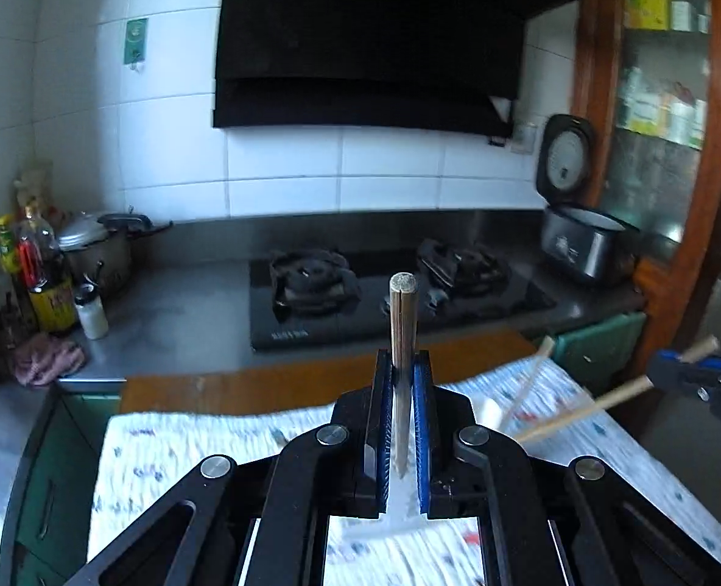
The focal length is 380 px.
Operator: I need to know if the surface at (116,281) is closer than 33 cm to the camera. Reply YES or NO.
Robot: NO.
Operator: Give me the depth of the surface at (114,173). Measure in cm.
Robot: 87.5
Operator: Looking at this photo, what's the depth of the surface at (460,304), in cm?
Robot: 88.6
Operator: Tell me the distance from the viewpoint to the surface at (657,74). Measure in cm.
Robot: 77.3
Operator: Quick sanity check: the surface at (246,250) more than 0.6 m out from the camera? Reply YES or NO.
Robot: YES.
